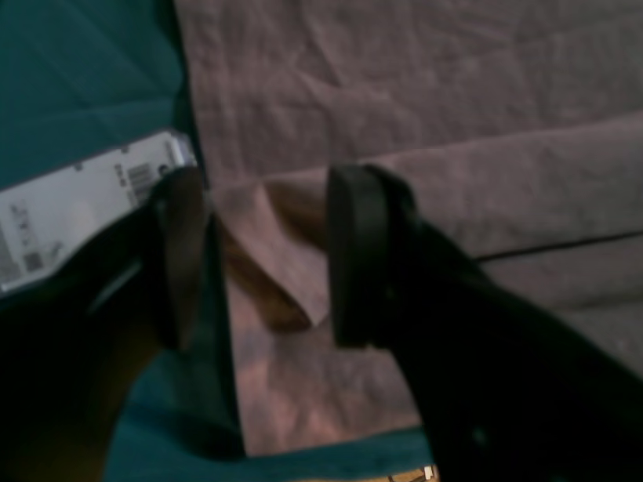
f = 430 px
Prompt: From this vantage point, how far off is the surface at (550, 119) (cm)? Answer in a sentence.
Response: The surface at (550, 119) sits about 20.5cm away.

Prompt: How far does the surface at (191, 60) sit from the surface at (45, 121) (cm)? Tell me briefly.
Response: ~8.0cm

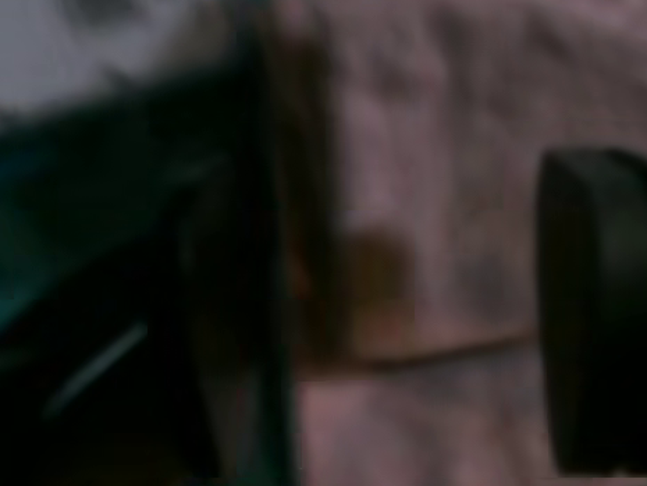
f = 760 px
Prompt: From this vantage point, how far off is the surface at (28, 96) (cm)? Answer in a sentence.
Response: The surface at (28, 96) sits about 15.6cm away.

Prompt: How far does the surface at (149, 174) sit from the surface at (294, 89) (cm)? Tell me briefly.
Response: ~3.8cm

